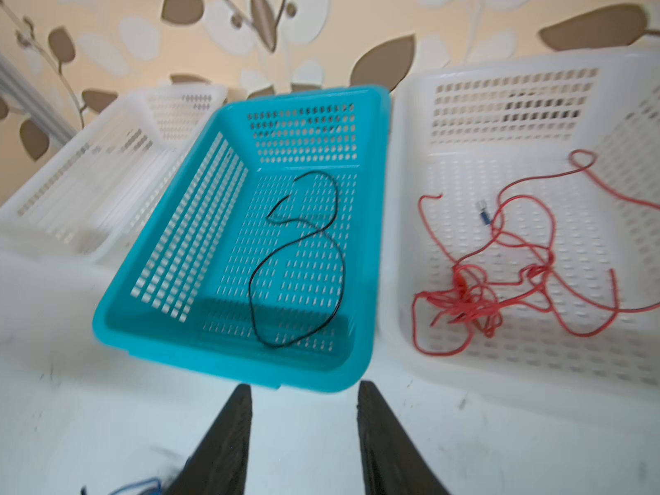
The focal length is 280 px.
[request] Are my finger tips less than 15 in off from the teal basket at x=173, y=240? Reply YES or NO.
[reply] YES
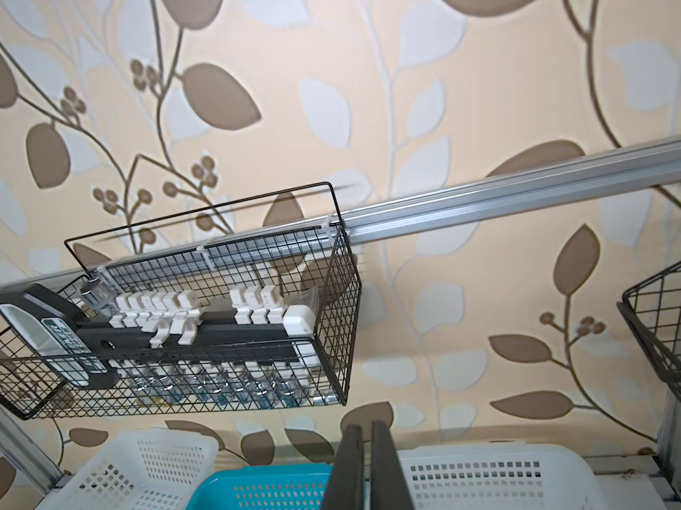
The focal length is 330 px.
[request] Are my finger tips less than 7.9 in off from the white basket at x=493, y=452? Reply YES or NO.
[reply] NO
